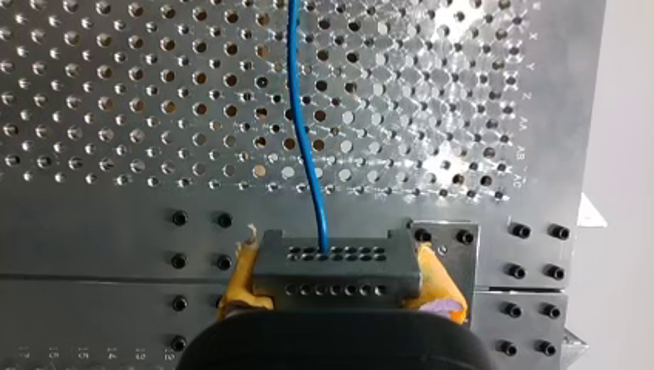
Estimate the distance between the camera and pixel (520, 16).
A) 31.4 centimetres B) 50.8 centimetres
-> A
How far away does pixel (39, 159) sit from the point where this was shot?
A) 30.7 centimetres B) 17.9 centimetres
-> A
What's the depth of pixel (631, 267) in this frame?
A) 37.4 centimetres B) 77.5 centimetres
-> A
Of pixel (594, 338) and pixel (60, 124), is the latter farther from the camera?
A) Yes B) No
-> B
Distance, pixel (105, 296) to pixel (60, 124)?
A) 1.4 centimetres B) 12.0 centimetres C) 2.9 centimetres D) 5.9 centimetres
-> B
Pixel (333, 131) from pixel (594, 338), distance?
A) 27.7 centimetres B) 13.6 centimetres C) 56.2 centimetres D) 114.1 centimetres
-> A
